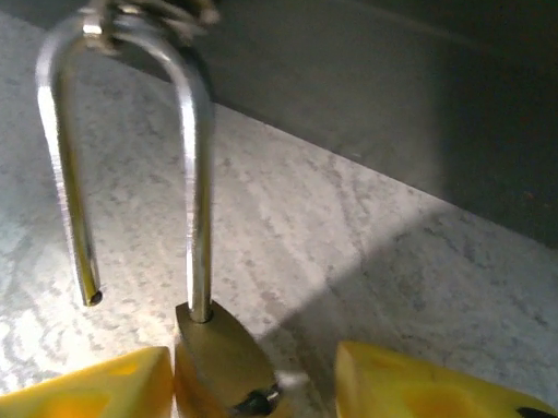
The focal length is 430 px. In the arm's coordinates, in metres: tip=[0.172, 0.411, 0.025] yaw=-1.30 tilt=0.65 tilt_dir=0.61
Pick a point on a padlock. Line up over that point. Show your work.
Padlock: at (235, 411)
Spot straight below the gripper: (255, 365)
Gap right in the picture: about 0.001 m
Gap up in the picture: about -0.003 m
Picture right, in the arm's axes = (cos(yaw), sin(yaw)) = (cos(-1.30), sin(-1.30)) = (0.267, -0.964)
Picture up, in the arm's axes = (-sin(yaw), cos(yaw)) = (0.964, 0.267)
Move = gap right * picture right + gap up * picture up = 0.001 * (0.267, -0.964) + (-0.003) * (0.964, 0.267) = (-0.003, -0.002) m
Goal = tip + move = (0.172, 0.411) + (-0.003, -0.002) = (0.169, 0.409) m
Distance to move = sqrt((-0.003)^2 + (-0.002)^2) = 0.004 m
Lined up to begin with (within 0.02 m)? 0.004 < 0.02, so yes
